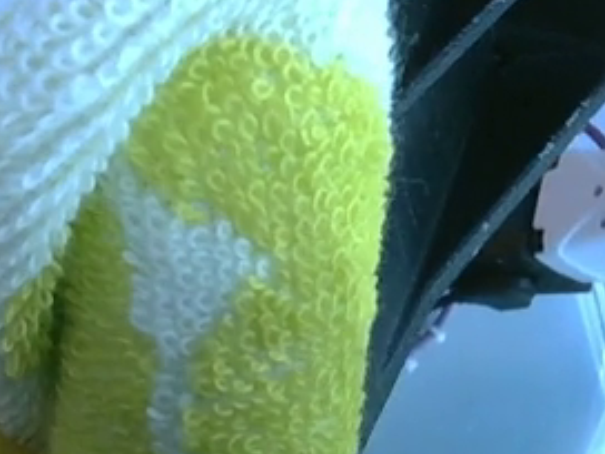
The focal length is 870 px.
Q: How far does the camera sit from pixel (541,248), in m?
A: about 0.491 m
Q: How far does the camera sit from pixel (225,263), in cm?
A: about 6.2 cm
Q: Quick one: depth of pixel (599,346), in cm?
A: about 99.9 cm
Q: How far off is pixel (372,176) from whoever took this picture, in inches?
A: about 2.7 in
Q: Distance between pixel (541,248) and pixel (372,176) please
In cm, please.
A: about 44.0 cm
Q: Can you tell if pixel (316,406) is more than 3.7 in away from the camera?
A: no
